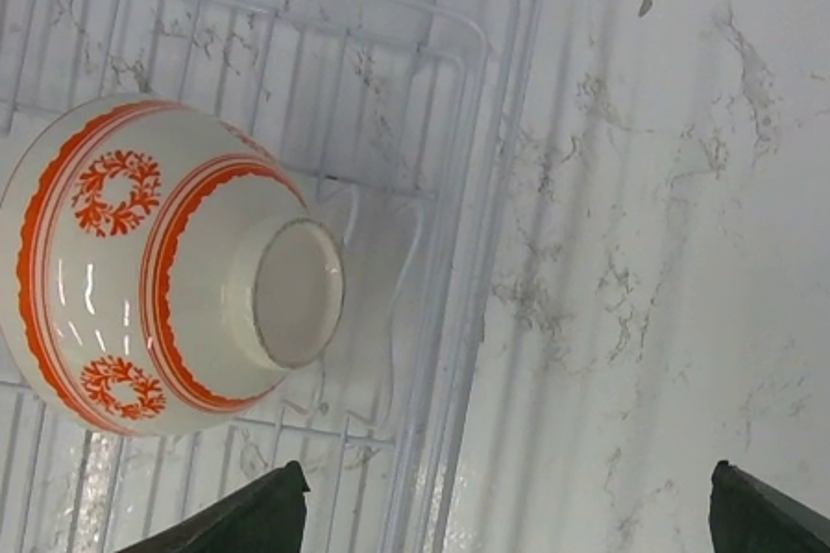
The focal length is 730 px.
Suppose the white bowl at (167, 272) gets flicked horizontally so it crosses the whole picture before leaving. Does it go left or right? right
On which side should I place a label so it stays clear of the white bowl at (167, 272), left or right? right
